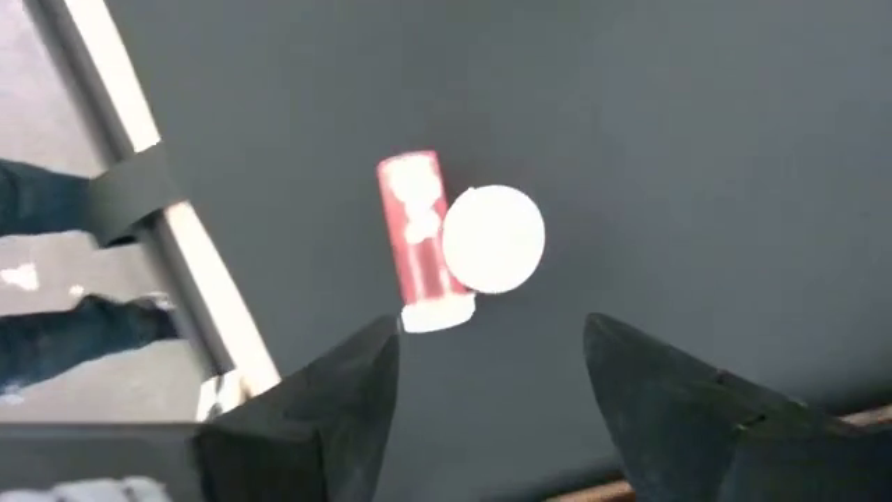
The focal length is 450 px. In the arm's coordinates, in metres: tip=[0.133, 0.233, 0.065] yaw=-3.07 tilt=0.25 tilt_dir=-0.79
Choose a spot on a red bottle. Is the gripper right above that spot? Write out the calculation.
Red bottle: at (438, 300)
Going straight down, the gripper lands at: (504, 267)
Error right in the image: about -0.021 m
Error up in the image: about -0.005 m
Image right, in the arm's axes = (cos(yaw), sin(yaw)) = (cos(-3.07), sin(-3.07)) = (-0.997, -0.072)
Image up, in the arm's axes = (-sin(yaw), cos(yaw)) = (0.072, -0.997)
Move = error right * image right + error up * image up = -0.021 * (-0.997, -0.072) + (-0.005) * (0.072, -0.997) = (0.021, 0.006) m
Goal = tip + move = (0.133, 0.233) + (0.021, 0.006) = (0.154, 0.239) m
Length of the move = sqrt(0.021^2 + 0.006^2) = 0.022 m
Lined up (within 0.02 m)? 0.022 >= 0.02, so no
